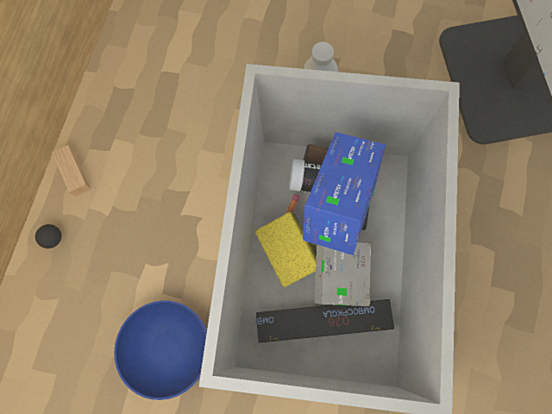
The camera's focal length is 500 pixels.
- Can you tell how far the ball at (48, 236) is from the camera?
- Roughly 0.759 meters
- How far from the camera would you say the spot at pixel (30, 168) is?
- Roughly 1.002 meters
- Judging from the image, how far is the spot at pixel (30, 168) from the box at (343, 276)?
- Roughly 0.686 meters
